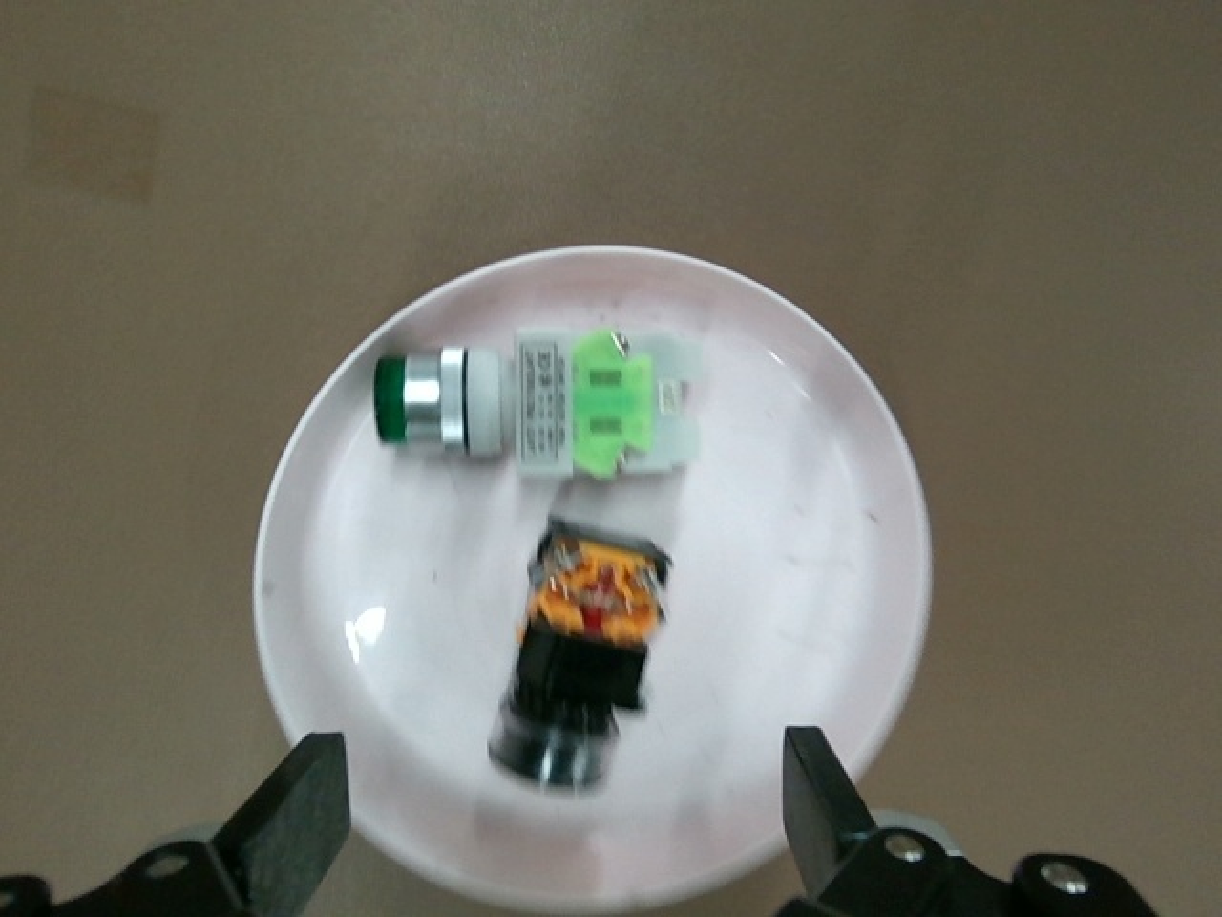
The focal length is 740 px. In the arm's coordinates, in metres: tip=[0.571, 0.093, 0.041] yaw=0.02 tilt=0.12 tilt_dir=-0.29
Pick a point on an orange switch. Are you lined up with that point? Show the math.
Orange switch: pixel (583, 650)
Going straight down, the gripper lands at: (564, 691)
Gap right in the picture ≈ 0.005 m
Gap up in the picture ≈ 0.012 m
Picture right, in the arm's axes = (cos(yaw), sin(yaw)) = (cos(0.02), sin(0.02)) = (1.000, 0.020)
Picture up, in the arm's axes = (-sin(yaw), cos(yaw)) = (-0.020, 1.000)
Move = gap right * picture right + gap up * picture up = 0.005 * (1.000, 0.020) + 0.012 * (-0.020, 1.000) = (0.005, 0.012) m
Goal = tip + move = (0.571, 0.093) + (0.005, 0.012) = (0.576, 0.105) m
Distance to move = sqrt(0.005^2 + 0.012^2) = 0.013 m
Lined up (within 0.02 m)? 0.013 < 0.02, so yes
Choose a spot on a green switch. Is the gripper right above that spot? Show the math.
Green switch: pixel (535, 402)
Going straight down, the gripper lands at: (564, 691)
Gap right in the picture ≈ -0.004 m
Gap up in the picture ≈ 0.076 m
Picture right, in the arm's axes = (cos(yaw), sin(yaw)) = (cos(0.02), sin(0.02)) = (1.000, 0.020)
Picture up, in the arm's axes = (-sin(yaw), cos(yaw)) = (-0.020, 1.000)
Move = gap right * picture right + gap up * picture up = -0.004 * (1.000, 0.020) + 0.076 * (-0.020, 1.000) = (-0.006, 0.076) m
Goal = tip + move = (0.571, 0.093) + (-0.006, 0.076) = (0.565, 0.169) m
Distance to move = sqrt((-0.006)^2 + 0.076^2) = 0.076 m
Lined up (within 0.02 m)? 0.076 >= 0.02, so no
